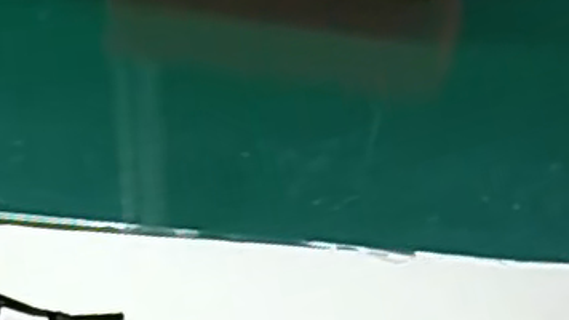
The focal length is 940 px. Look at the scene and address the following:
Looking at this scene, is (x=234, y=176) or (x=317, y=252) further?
(x=234, y=176)

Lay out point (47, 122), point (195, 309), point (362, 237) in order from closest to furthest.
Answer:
1. point (195, 309)
2. point (362, 237)
3. point (47, 122)

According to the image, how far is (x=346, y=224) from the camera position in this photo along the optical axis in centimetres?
49.6

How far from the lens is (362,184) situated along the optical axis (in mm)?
517

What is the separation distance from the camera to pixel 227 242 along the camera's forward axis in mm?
483

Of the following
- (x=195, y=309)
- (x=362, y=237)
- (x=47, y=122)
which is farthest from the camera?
(x=47, y=122)

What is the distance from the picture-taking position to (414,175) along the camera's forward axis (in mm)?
523

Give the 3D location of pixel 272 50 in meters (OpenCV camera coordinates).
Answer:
(-0.009, -0.082, 0.697)

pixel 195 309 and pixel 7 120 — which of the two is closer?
pixel 195 309

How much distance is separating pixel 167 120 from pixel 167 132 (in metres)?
0.015

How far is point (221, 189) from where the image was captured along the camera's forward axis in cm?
52.1

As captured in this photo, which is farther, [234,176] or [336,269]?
[234,176]

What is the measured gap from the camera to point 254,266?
18.40 inches

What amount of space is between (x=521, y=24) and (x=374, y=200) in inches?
17.77

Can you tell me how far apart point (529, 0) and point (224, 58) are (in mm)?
358

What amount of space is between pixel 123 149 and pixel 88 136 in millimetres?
25

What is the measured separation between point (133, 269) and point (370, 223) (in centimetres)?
12.6

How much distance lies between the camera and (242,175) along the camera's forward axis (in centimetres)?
52.9

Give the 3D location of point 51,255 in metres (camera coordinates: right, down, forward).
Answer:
(-0.116, 0.047, 0.465)

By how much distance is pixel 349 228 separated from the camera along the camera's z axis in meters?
0.495

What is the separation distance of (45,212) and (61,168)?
0.113ft

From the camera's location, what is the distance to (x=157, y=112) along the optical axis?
23.06 inches

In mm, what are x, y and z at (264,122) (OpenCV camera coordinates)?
(-13, -24, 584)
